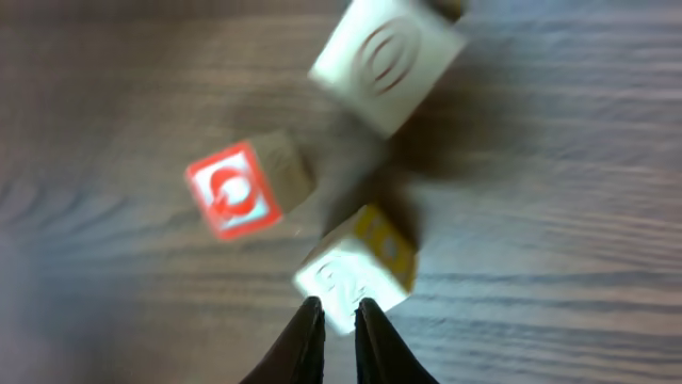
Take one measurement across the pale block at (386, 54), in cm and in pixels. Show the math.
Actual size ≈ 3.0 cm
Endpoints: (342, 20), (430, 89)
Size in the image = sqrt((430 - 342)^2 + (89 - 20)^2) = 112 px
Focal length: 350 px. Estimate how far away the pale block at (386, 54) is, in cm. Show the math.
Depth = focal length * actual size / size in the image = 350 * 3.0 / 112 = 9.4 cm
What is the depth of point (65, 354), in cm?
24.7
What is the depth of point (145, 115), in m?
0.159
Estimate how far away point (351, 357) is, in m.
0.166
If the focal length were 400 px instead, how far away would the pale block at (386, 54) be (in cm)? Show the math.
Depth = focal length * actual size / size in the image = 400 * 3.0 / 112 = 10.7 cm
